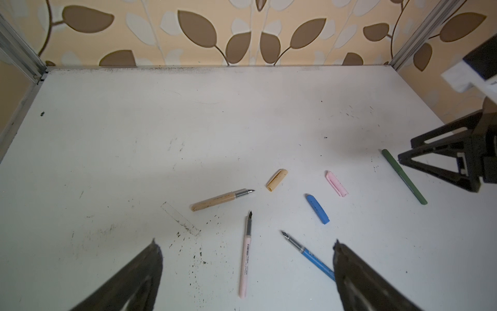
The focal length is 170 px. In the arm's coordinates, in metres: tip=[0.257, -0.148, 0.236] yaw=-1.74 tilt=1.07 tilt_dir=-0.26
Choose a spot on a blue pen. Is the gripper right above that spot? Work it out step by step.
Blue pen: at (302, 249)
Where the gripper would land: (225, 272)
Offset right in the picture ≈ 0.133 m
Offset up in the picture ≈ 0.030 m
Picture right, in the arm's axes = (cos(yaw), sin(yaw)) = (cos(-1.74), sin(-1.74)) = (-0.168, -0.986)
Picture up, in the arm's axes = (-sin(yaw), cos(yaw)) = (0.986, -0.168)
Move = offset right × picture right + offset up × picture up = 0.133 × (-0.168, -0.986) + 0.030 × (0.986, -0.168) = (0.007, -0.136) m
Goal = tip + move = (0.257, -0.148) + (0.007, -0.136) = (0.264, -0.284) m
Length of the move = √(0.007² + (-0.136)²) = 0.136 m
Lined up (within 0.02 m)? 0.136 ≥ 0.02, so no
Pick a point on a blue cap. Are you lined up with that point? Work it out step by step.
Blue cap: at (311, 199)
Where the gripper would land: (225, 272)
Offset right in the picture ≈ 0.166 m
Offset up in the picture ≈ 0.116 m
Picture right, in the arm's axes = (cos(yaw), sin(yaw)) = (cos(-1.74), sin(-1.74)) = (-0.168, -0.986)
Picture up, in the arm's axes = (-sin(yaw), cos(yaw)) = (0.986, -0.168)
Move = offset right × picture right + offset up × picture up = 0.166 × (-0.168, -0.986) + 0.116 × (0.986, -0.168) = (0.086, -0.183) m
Goal = tip + move = (0.257, -0.148) + (0.086, -0.183) = (0.343, -0.331) m
Length of the move = √(0.086² + (-0.183)²) = 0.202 m
Lined up (within 0.02 m)? 0.202 ≥ 0.02, so no
